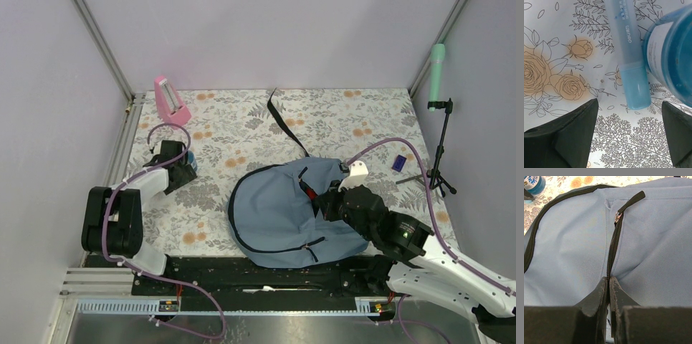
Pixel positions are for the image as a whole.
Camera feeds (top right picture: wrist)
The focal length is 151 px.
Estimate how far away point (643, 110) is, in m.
0.163
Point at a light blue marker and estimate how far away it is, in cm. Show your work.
Location: (632, 66)
Opposite edges: (617, 55), (642, 50)
Span in pixels = √((642 − 617)² + (55 − 50)²) = 25 px
True span ≈ 2.2 cm
Distance = focal length × true span / span in pixels = 151 × 2.2 / 25 = 13.3 cm
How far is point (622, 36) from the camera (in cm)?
12.7
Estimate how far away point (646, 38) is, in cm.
12.8
